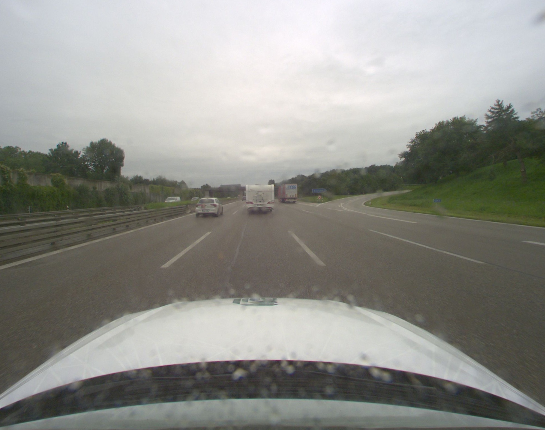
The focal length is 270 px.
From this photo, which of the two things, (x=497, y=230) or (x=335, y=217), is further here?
(x=335, y=217)

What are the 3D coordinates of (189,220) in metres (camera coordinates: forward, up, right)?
(17.48, -0.37, -5.50)

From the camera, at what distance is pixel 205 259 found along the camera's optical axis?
6.65 metres

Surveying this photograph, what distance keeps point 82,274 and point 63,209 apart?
47.1m

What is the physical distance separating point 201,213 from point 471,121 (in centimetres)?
4822

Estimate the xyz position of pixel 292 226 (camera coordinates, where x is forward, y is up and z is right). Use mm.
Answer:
(13809, -538, 935)

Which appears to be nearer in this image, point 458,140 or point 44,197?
point 44,197

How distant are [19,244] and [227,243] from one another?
5.89 meters

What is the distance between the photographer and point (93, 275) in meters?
5.15

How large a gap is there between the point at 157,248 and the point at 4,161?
97636 mm

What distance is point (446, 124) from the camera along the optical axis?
49.1 m

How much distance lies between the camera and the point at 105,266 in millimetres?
5862

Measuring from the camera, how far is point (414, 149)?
61.7 m

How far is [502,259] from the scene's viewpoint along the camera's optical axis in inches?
267

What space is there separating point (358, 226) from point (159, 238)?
359 inches

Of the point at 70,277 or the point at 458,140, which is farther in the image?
the point at 458,140

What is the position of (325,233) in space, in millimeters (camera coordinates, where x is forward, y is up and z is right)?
(10991, -702, 2013)

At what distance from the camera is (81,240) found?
952 cm

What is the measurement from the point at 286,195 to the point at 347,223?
130 feet

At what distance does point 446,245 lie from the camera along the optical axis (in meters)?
8.61

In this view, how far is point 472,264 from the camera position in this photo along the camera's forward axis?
6.28m

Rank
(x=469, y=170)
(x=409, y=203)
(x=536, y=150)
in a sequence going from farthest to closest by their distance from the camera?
1. (x=469, y=170)
2. (x=409, y=203)
3. (x=536, y=150)

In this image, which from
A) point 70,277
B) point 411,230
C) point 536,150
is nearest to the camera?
point 70,277
